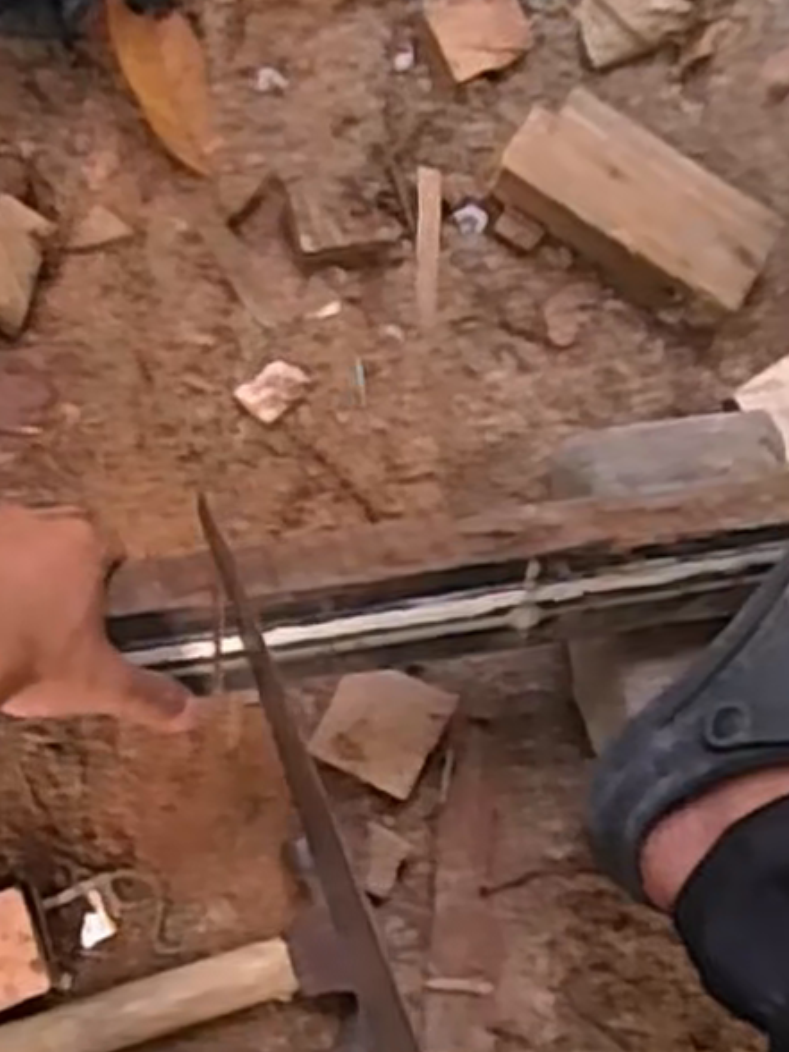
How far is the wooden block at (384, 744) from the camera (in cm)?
71.0
